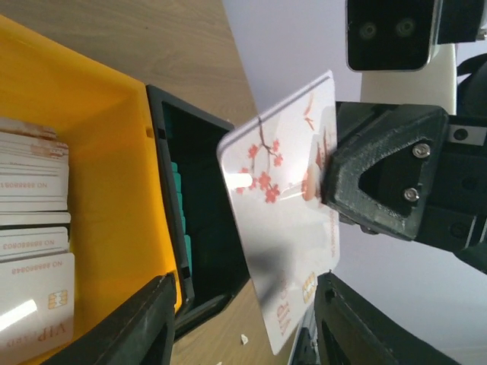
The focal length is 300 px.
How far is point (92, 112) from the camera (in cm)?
19.3
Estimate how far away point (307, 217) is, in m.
0.101
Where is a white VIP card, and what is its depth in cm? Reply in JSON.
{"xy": [272, 157], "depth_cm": 8.0}
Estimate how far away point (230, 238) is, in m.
0.287
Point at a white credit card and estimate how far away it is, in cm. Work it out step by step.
Location: (27, 242)
Endpoints: (32, 228), (34, 255)
Apparent size = sqrt((34 - 32)**2 + (255 - 228)**2) = 27 px
Actual size ~ 1.6 cm
Depth = focal length * actual size / apparent size = 300 * 1.6 / 27 = 17.8 cm
